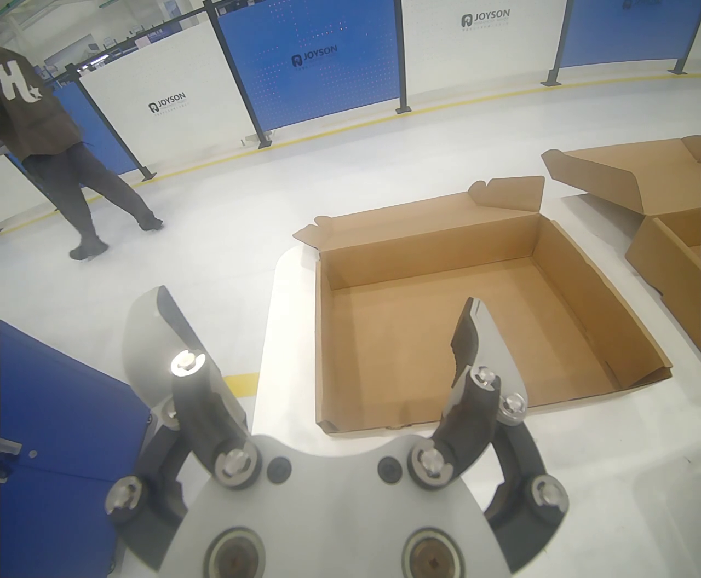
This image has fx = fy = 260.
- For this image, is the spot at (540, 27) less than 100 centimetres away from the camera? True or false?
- False.
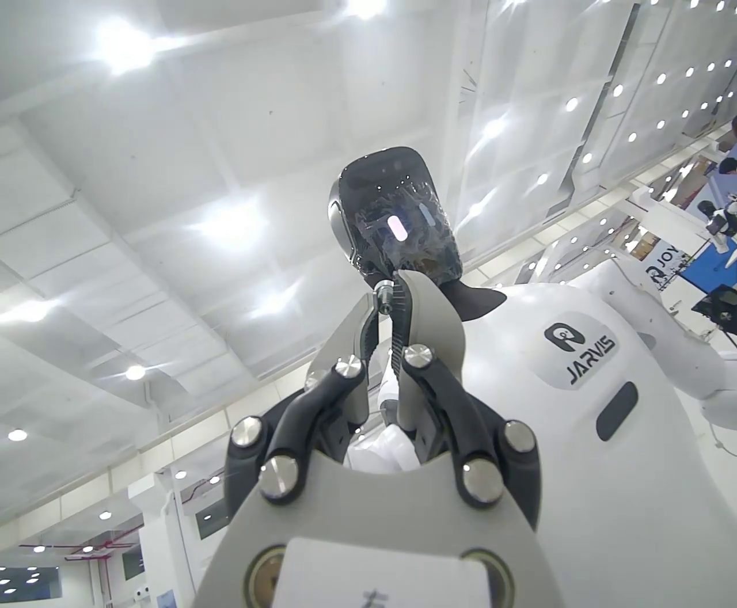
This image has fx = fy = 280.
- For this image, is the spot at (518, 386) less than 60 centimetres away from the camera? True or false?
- True.
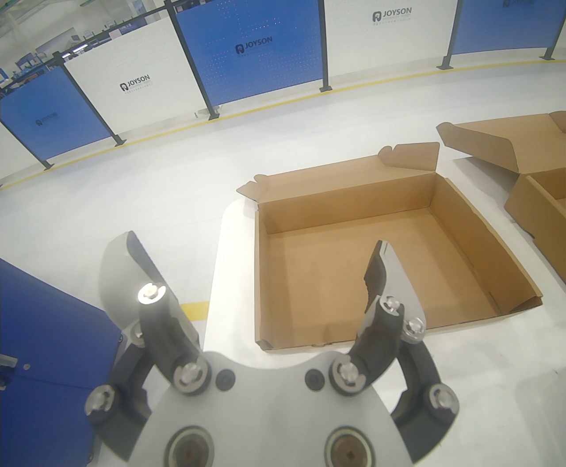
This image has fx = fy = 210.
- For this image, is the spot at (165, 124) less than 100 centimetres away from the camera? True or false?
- False.
